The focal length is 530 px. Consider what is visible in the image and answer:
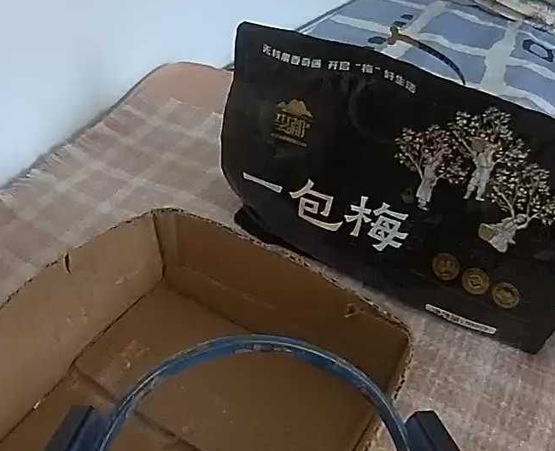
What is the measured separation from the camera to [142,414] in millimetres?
251

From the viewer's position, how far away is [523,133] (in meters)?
0.24

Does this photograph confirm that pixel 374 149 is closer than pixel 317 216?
Yes

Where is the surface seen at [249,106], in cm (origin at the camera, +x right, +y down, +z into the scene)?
(-1.7, -7.4, 32.0)

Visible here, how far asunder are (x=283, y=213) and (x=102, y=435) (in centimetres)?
24.0

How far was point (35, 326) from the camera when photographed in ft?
0.81

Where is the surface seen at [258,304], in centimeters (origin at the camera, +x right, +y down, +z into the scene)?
(-1.0, 4.3, 28.3)

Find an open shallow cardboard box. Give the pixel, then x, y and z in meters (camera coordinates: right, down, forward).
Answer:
(5, 331), at (-0.134, 0.051, 0.230)

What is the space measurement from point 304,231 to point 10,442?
21.6 cm

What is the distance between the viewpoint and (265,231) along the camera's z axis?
37.0 centimetres

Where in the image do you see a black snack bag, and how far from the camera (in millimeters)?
(415, 195), 293 millimeters

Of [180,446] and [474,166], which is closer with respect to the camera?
[180,446]

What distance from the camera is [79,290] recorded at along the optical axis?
267 millimetres

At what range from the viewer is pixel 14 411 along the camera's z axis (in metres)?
0.24

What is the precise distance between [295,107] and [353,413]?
0.579 feet

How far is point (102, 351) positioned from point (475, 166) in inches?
8.91

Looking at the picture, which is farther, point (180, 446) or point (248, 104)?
point (248, 104)

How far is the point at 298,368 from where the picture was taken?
279 millimetres

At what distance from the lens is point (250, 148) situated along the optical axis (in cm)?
32.9
